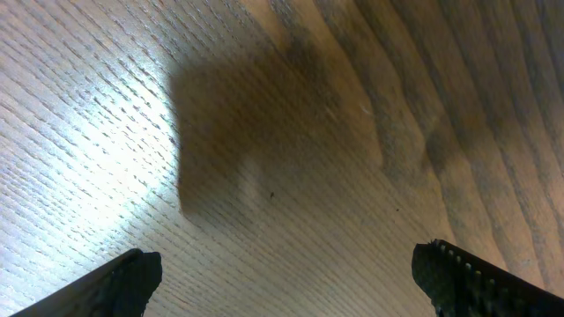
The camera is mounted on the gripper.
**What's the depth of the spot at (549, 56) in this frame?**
about 10.5 cm

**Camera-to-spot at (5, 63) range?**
about 8.9 cm

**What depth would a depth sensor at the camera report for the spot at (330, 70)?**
about 9.9 cm

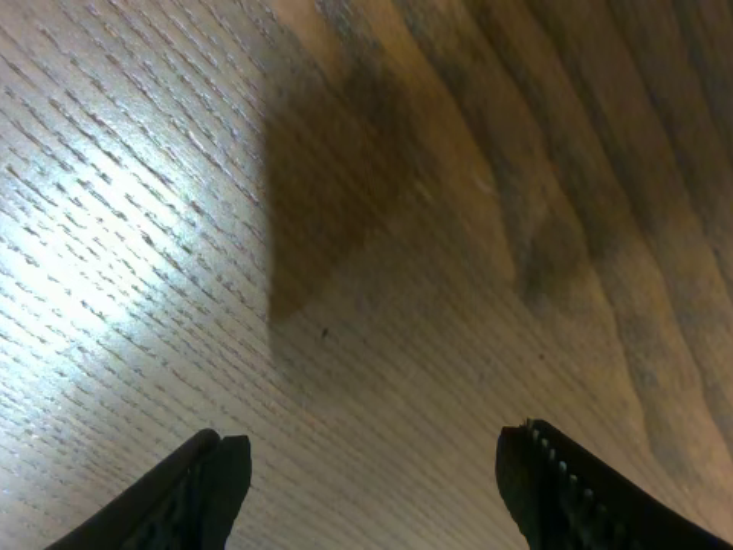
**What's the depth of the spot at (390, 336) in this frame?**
about 12.1 cm

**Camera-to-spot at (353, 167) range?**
about 10.2 cm

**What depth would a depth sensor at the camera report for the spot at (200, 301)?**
about 11.1 cm

